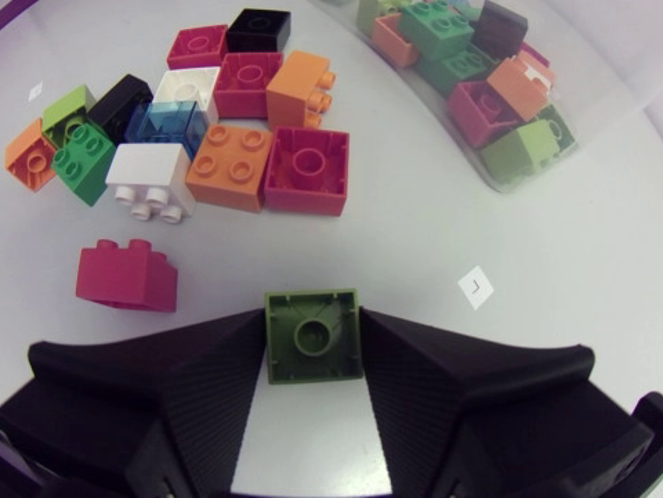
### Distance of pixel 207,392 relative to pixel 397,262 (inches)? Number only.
3.8

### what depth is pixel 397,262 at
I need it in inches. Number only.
5.4

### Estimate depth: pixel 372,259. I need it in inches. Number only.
5.4

